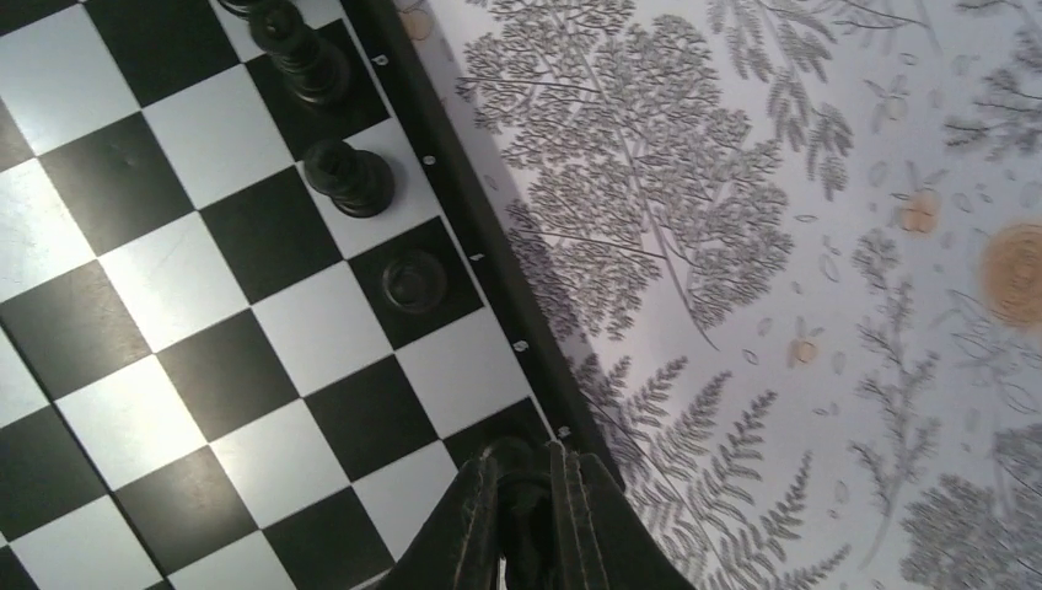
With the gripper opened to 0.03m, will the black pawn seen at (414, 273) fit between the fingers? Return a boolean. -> true
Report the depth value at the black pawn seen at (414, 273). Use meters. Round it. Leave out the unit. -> 0.16
